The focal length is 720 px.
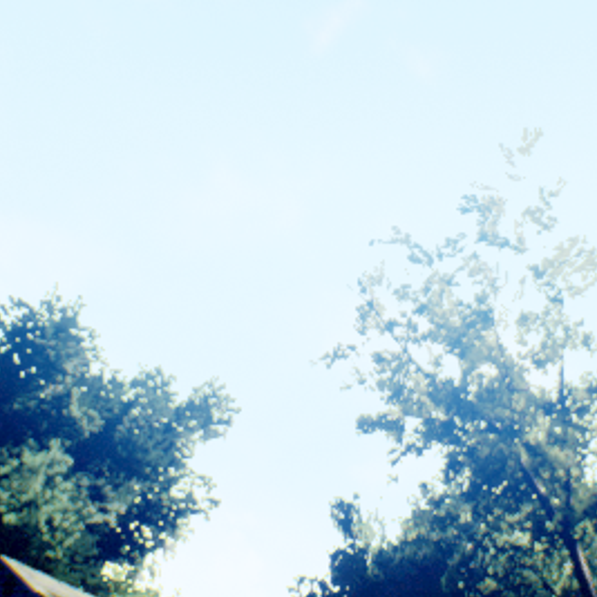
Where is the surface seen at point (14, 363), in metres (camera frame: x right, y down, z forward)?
(-18.36, 3.87, 50.14)

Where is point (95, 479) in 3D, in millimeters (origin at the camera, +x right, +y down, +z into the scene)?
(-11578, 10211, 45127)

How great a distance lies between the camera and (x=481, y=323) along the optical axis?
23.2 metres

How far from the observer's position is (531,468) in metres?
24.7

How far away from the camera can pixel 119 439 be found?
48.8 meters

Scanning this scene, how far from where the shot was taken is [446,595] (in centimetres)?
6745

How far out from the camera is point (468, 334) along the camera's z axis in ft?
76.2

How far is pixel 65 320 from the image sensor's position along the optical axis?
173 ft

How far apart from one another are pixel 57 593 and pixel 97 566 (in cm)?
1516

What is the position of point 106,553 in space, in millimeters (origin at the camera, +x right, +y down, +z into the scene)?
(-10978, 14602, 46037)

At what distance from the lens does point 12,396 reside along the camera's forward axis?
47936 mm

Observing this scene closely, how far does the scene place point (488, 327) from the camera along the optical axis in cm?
2446

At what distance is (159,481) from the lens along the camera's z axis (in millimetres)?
49411
